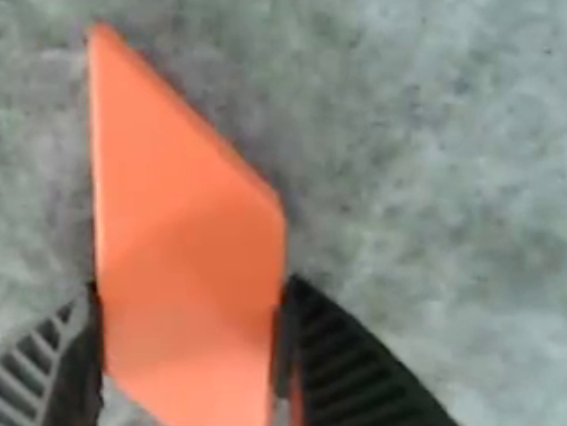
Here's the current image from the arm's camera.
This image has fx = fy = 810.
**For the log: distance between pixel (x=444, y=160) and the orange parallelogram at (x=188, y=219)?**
Roughly 1.5 in in a straight line.

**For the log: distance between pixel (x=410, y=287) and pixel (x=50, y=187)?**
Roughly 2.2 in in a straight line.

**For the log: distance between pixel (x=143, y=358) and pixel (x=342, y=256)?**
Roughly 1.3 in in a straight line.

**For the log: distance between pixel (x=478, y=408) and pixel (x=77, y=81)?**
Roughly 3.2 in in a straight line.

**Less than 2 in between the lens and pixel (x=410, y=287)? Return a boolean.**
False

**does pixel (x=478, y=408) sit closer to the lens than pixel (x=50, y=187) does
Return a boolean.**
False

